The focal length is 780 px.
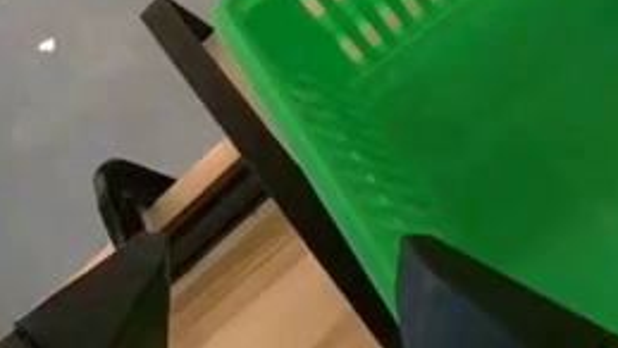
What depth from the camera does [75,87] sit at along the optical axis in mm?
1623

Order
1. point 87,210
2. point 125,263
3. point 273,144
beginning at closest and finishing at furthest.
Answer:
point 125,263 < point 273,144 < point 87,210

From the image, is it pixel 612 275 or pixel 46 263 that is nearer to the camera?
pixel 612 275

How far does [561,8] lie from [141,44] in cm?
144.1

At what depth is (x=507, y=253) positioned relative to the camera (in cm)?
21.0

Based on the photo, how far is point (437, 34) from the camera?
229 mm

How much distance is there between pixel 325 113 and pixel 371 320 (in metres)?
0.054

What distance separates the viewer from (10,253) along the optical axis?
5.211 feet

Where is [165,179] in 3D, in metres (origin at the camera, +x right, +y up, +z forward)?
(-0.087, -0.003, 0.458)

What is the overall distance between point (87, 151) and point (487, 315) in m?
1.565

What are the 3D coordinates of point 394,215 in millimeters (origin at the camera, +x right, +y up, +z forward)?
(20, -10, 192)

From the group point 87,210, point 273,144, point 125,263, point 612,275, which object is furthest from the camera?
point 87,210

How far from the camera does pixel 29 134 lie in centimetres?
164.6

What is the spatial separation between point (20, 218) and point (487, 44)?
153.5 cm

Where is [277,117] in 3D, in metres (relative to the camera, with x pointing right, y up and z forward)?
(-0.008, 0.013, 0.182)

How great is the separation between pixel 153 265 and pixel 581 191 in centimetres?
14.5

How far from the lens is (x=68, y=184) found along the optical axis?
156.9 centimetres

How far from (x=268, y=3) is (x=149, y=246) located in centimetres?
11.5

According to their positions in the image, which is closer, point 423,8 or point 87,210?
point 423,8

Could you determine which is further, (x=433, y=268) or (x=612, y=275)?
(x=612, y=275)

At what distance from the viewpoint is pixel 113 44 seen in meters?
1.612

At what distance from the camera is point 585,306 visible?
20.1 cm

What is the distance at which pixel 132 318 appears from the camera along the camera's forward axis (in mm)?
77
